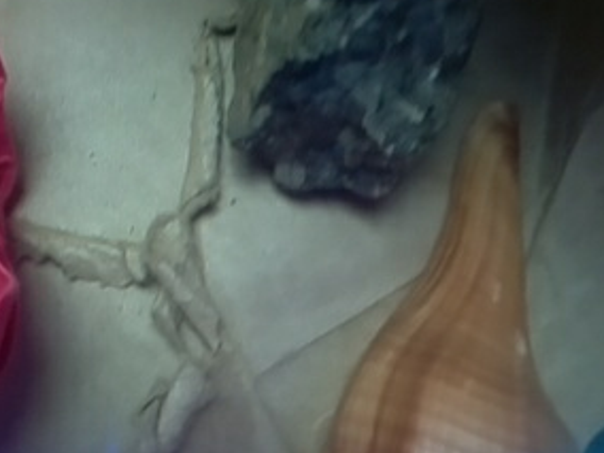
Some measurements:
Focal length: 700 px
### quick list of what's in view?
Dark bluish rock, orange-brown striped shell, knotted off-white strip, something red at the left edge, bit of blue in the bottom right corner

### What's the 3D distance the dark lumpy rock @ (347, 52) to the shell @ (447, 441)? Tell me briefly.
approx 47 millimeters

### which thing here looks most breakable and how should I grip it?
The striped shell; grip gently around its wide body, not the narrow tip

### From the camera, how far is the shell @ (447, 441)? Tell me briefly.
Estimated at 82 millimeters.

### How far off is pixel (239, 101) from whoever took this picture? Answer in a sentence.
I'd say 92 millimeters.

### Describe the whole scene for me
A blurry close view of a pale surface with a dark, rough crystalline rock at the top and a striped orange-brown shell on the right. A knotted off-white strip lies on the left, with something shiny and red cut off by the left edge. A small bit of blue shows in the bottom right corner.

